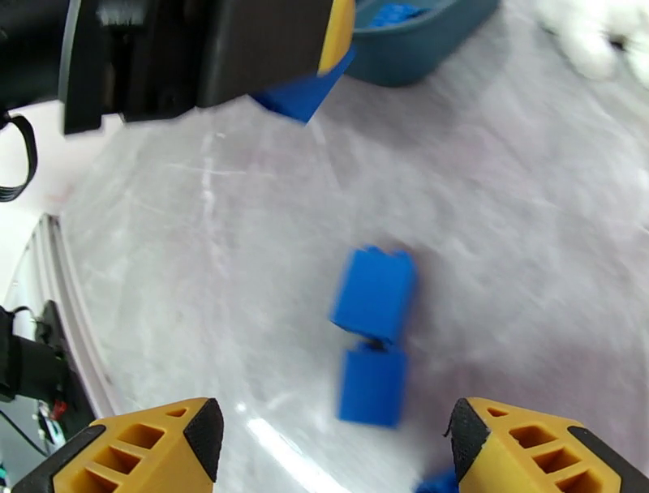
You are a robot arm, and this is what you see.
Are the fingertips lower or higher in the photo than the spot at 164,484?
higher
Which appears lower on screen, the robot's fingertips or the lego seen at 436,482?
the lego seen at 436,482
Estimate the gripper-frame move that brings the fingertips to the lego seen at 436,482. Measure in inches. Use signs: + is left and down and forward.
-1.8, +2.6, +0.1
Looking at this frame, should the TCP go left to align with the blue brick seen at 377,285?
no
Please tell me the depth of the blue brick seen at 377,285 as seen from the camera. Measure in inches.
6.3
